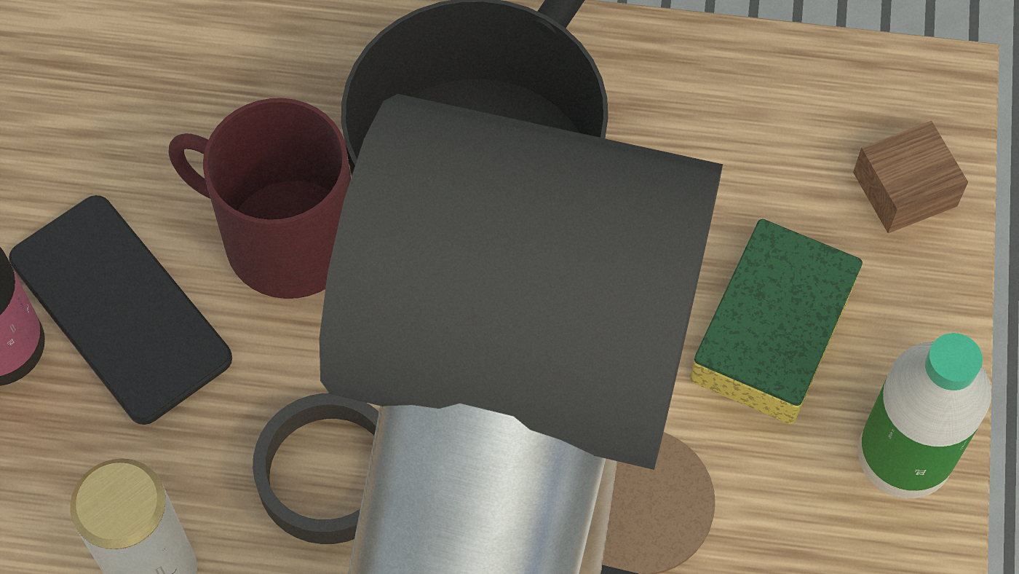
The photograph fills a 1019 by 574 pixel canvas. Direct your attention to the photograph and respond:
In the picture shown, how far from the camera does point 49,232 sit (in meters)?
1.296

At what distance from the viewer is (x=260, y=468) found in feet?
3.963

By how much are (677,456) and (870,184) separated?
9.18 inches

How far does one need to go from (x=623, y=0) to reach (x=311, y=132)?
4.164 feet

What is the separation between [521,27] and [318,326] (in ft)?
0.783

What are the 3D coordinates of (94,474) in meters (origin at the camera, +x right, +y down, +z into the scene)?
(-0.232, 0.105, 1.089)

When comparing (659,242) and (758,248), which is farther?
(758,248)

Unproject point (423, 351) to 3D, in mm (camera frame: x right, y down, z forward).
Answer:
(-25, 19, 570)

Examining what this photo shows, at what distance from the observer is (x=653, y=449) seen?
577 millimetres

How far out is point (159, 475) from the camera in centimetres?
123.1

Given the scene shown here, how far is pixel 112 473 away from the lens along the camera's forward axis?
109.0 centimetres

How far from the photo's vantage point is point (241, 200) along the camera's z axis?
1306 millimetres

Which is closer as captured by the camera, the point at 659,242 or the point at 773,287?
the point at 659,242

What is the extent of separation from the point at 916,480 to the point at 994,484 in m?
1.037

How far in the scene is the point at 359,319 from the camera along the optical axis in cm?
57.0

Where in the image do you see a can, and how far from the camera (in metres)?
[129,521], 1.077 metres

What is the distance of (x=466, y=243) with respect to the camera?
561mm

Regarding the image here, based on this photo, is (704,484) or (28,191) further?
(28,191)
